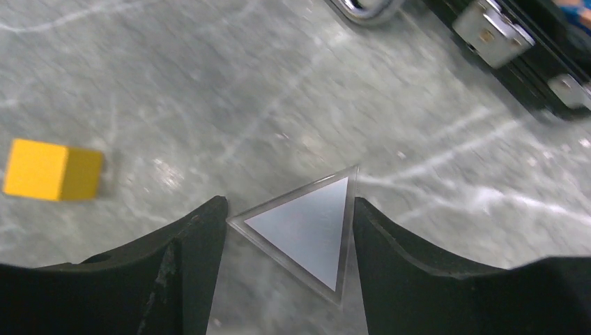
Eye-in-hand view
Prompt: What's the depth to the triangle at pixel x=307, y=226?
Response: 0.153 m.

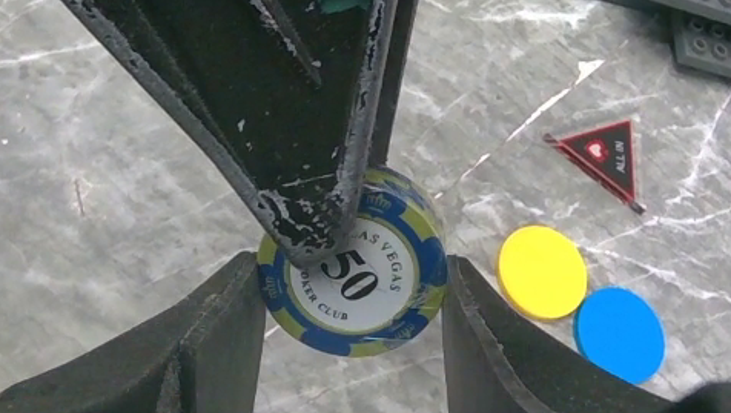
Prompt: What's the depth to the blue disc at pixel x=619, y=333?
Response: 0.344 m.

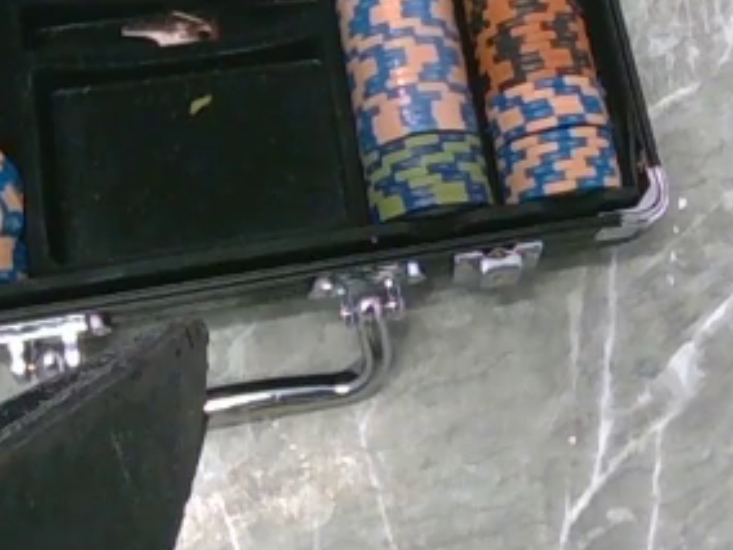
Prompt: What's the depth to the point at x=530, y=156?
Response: 0.353 m.

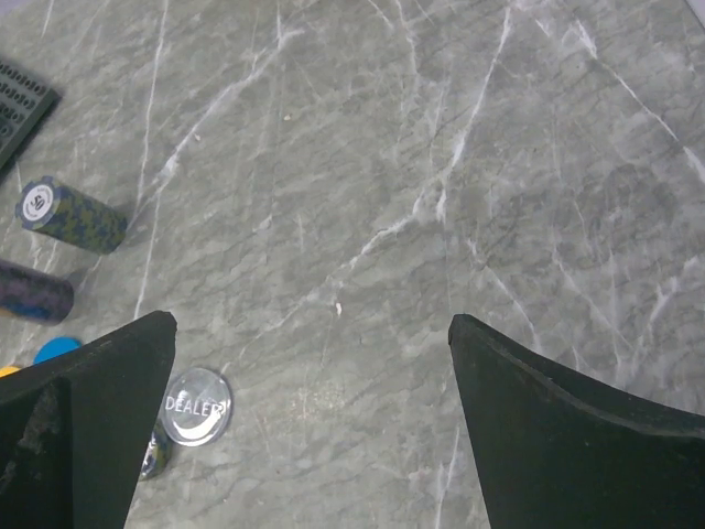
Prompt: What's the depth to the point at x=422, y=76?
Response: 0.339 m.

